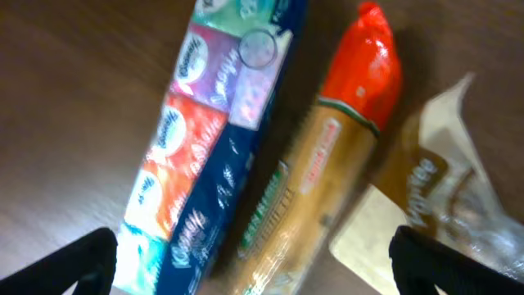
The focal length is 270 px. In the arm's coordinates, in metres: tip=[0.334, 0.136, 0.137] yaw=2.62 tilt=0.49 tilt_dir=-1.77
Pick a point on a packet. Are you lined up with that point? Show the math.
Packet: pixel (321, 166)
Where the gripper would land: (282, 197)
Gap right in the image ≈ 0.025 m
Gap up in the image ≈ 0.023 m
Image right, in the arm's axes = (cos(yaw), sin(yaw)) = (cos(2.62), sin(2.62)) = (-0.867, 0.498)
Image up, in the arm's axes = (-sin(yaw), cos(yaw)) = (-0.498, -0.867)
Move = gap right × image right + gap up × image up = 0.025 × (-0.867, 0.498) + 0.023 × (-0.498, -0.867) = (-0.033, -0.007) m
New position = tip + move = (0.334, 0.136) + (-0.033, -0.007) = (0.301, 0.129) m
Length of the move = √((-0.033)² + (-0.007)²) = 0.034 m
Lined up (within 0.02 m)? 0.034 ≥ 0.02, so no
